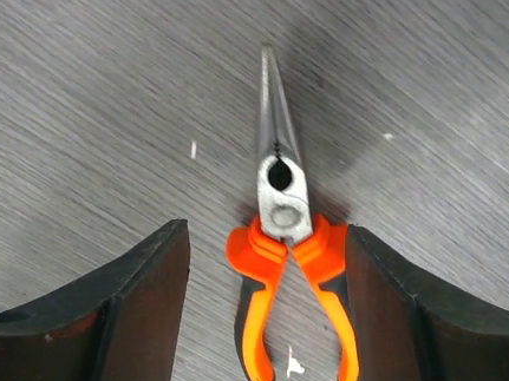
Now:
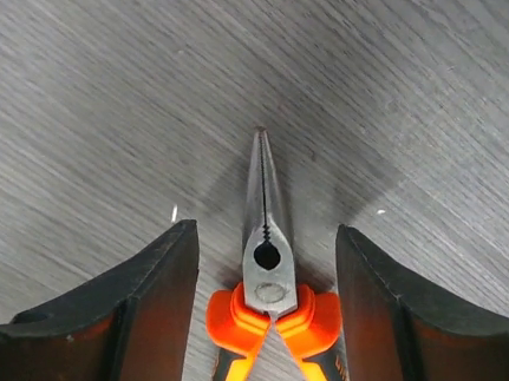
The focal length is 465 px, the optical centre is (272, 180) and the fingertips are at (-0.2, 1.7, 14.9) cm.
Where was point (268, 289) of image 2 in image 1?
[283, 212]
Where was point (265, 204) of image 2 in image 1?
[275, 121]
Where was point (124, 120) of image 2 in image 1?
[144, 57]
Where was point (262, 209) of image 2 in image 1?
[273, 126]
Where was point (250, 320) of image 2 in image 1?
[268, 246]
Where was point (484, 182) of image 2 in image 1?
[486, 99]
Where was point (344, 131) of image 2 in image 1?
[346, 54]
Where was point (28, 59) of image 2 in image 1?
[58, 3]
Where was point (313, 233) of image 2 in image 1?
[324, 162]
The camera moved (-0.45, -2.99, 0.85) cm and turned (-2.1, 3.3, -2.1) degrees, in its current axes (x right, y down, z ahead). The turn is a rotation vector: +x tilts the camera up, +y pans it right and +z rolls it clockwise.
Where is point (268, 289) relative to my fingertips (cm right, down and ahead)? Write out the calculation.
In image 1: (283, 212)
Lens distortion: small
Without the rotation = (283, 212) rotated by (2.1, -3.3, 2.1) degrees = (255, 195)
Disparity in y = 195 - 289 = -94 px
Pixels from centre = 195 - 180 = 15 px
Depth = (focal length * move down - pixels from centre * move ahead) / disparity = (465 * (-2.99) - 15 * 0.85) / (-94) = (-1390.35 - 12.75) / (-94) = -1403.1 / (-94) = 14.9 cm
Right of the camera = (x - centre x) * depth / focal length = (268 - 272) * 14.9 / 465 = -0.1 cm
Down from the camera = (y - centre y) * depth / focal length = (289 - 180) * 14.9 / 465 = 3.5 cm
From the fingertips = (right, down, depth) - fingertips = (-0.1, 3.5, 14.9) - (-0.2, 1.7, 14.9) = (0.1, 1.8, 0.0) cm
Between the fingers? maybe
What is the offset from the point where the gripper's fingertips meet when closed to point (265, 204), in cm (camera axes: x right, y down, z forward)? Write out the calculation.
In image 1: (275, 121)
Lens distortion: small
Without the rotation = (275, 121) rotated by (2.1, -3.3, 2.1) degrees = (251, 103)
Disparity in y = 103 - 204 = -101 px
Pixels from centre = 103 - 180 = -77 px
Depth = (focal length * move down - pixels from centre * move ahead) / disparity = (465 * (-2.99) - (-77) * 0.85) / (-101) = (-1390.35 - (-65.45)) / (-101) = -1324.9 / (-101) = 13.1 cm
Right of the camera = (x - centre x) * depth / focal length = (265 - 272) * 13.1 / 465 = -0.2 cm
Down from the camera = (y - centre y) * depth / focal length = (204 - 180) * 13.1 / 465 = 0.7 cm
From the fingertips = (right, down, depth) - fingertips = (-0.2, 0.7, 13.1) - (-0.2, 1.7, 14.9) = (0.0, -1.0, -1.8) cm
Between the fingers? no
